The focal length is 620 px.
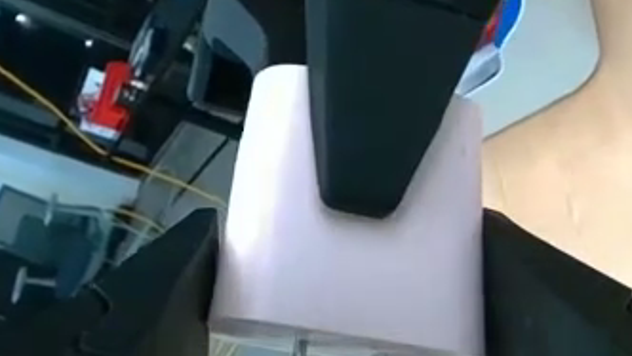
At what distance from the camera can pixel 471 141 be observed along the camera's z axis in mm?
103

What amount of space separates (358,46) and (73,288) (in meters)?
4.58

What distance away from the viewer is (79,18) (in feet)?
12.58

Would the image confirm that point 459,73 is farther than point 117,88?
No

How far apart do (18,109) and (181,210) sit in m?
1.52

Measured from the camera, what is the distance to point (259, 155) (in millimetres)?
99

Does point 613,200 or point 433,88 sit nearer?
point 433,88

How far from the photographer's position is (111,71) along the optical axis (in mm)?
2625

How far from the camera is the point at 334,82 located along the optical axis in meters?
0.09

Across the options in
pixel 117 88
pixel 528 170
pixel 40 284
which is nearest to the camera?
pixel 528 170

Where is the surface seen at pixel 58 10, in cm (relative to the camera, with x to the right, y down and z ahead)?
(-165.3, -107.1, 378.0)

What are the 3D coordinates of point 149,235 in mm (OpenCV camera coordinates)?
(-1196, 406, 4395)

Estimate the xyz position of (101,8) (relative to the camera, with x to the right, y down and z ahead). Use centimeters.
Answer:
(-136.6, -107.9, 378.2)

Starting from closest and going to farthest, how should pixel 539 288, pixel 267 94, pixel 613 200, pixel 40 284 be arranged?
pixel 539 288 < pixel 267 94 < pixel 613 200 < pixel 40 284

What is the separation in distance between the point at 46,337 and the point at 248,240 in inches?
1.47

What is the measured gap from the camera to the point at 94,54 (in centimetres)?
401.6

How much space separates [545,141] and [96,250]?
441.6cm

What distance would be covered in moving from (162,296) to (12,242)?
4.61m

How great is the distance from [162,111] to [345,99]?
304.5 centimetres

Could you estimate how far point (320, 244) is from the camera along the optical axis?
0.09 metres

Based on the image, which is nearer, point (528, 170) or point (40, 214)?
point (528, 170)

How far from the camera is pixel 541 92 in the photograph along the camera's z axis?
0.43m

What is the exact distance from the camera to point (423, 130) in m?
0.10
